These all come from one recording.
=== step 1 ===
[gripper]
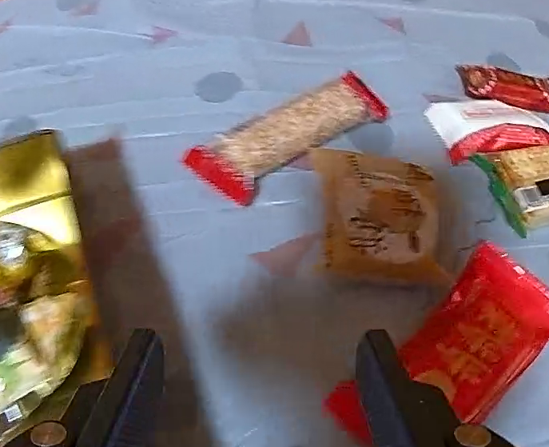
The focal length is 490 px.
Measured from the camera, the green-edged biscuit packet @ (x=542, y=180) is 9.9 inches away.
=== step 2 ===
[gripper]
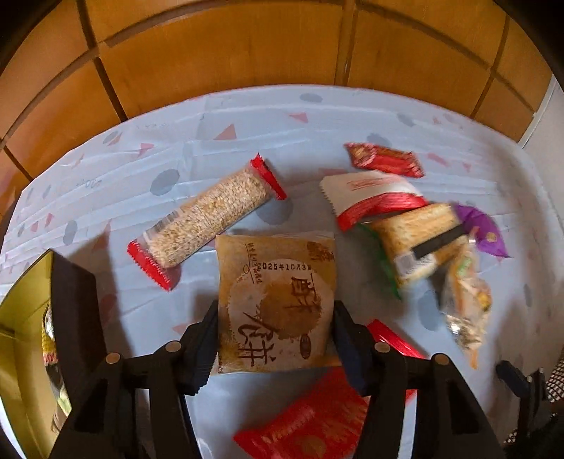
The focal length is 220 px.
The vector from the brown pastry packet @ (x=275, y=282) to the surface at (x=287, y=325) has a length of 0.9 inches.
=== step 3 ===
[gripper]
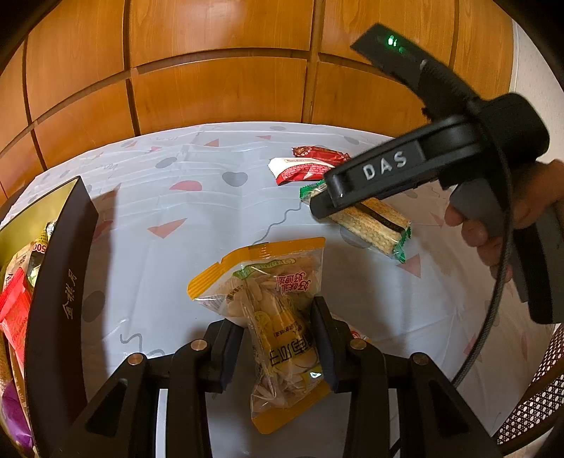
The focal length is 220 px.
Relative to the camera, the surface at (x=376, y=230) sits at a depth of 6.3 inches.
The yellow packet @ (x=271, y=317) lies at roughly 3.6 inches from the camera.
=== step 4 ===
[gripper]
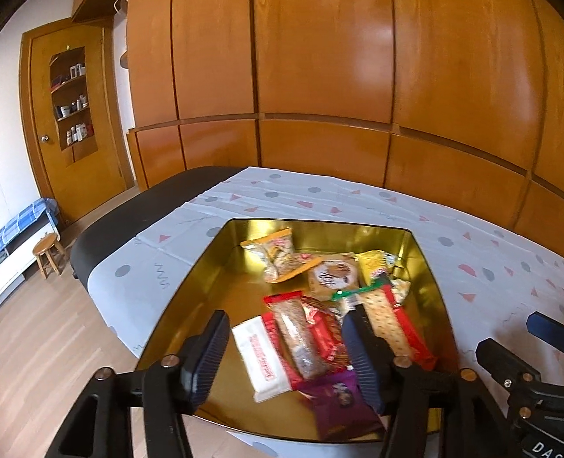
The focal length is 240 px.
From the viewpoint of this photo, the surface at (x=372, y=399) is 2.4 inches away.
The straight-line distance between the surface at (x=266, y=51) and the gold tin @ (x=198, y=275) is 24.2 inches.
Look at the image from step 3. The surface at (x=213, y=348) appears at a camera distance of 2.9 inches.
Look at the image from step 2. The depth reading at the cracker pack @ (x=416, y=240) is 5.0 inches.
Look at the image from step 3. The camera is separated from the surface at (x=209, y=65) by 11.7 inches.
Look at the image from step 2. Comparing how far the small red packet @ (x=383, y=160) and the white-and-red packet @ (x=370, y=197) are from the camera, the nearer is the white-and-red packet.
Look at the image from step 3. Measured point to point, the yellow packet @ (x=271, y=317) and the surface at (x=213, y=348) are 1.1 inches apart.
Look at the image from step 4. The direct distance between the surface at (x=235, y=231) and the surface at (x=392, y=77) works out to 19.3 inches.
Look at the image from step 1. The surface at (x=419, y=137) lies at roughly 11.5 inches from the camera.
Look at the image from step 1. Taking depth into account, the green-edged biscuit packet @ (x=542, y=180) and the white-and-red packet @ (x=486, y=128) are 1.8 inches apart.
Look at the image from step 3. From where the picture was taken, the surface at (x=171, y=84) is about 12.2 inches away.
